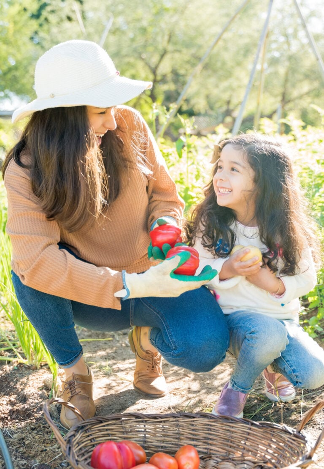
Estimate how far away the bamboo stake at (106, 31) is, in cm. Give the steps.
Edges: (112, 16), (100, 46)
Physical size ≈ 32.5 cm
Size in pixels = √((112 - 100)² + (46 - 16)²) = 32 px
Focal length ≈ 470 px
Depth = focal length · physical size / size in pixels = 470 · 32.5 / 32 = 477.3 cm
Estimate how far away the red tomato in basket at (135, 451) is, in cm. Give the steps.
Edges: (127, 440), (143, 463)
Physical size ≈ 7.8 cm
Size in pixels = √((143 - 127)² + (463 - 440)²) = 28 px
Depth = focal length · physical size / size in pixels = 470 · 7.8 / 28 = 130.9 cm
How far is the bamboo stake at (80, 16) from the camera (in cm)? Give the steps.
Edges: (73, 0), (85, 38)
Physical size ≈ 42.6 cm
Size in pixels = √((85 - 73)² + (38 - 0)²) = 40 px
Depth = focal length · physical size / size in pixels = 470 · 42.6 / 40 = 500.6 cm
